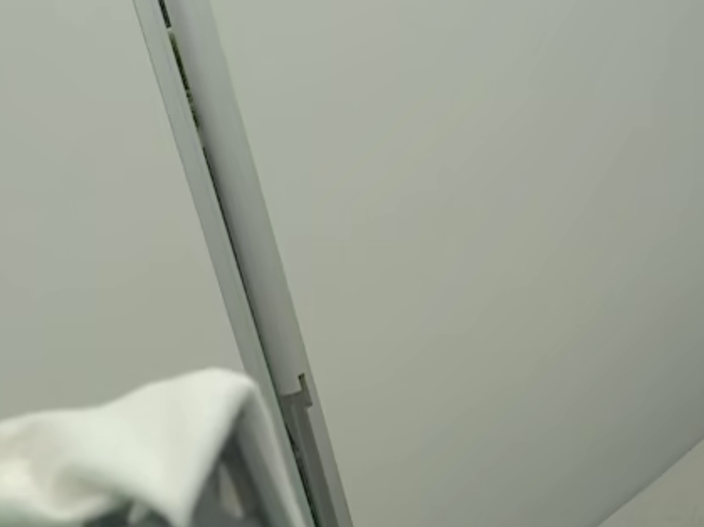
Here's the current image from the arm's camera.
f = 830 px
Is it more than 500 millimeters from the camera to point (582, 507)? Yes.
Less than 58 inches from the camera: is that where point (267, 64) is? Yes.
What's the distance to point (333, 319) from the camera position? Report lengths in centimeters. Roughly 85.8 centimeters.
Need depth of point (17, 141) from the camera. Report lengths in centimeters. Roughly 63.4 centimeters.
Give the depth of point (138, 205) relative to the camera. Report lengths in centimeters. Roughly 70.8 centimeters.
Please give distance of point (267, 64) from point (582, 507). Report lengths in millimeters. Roughly 728 millimeters.
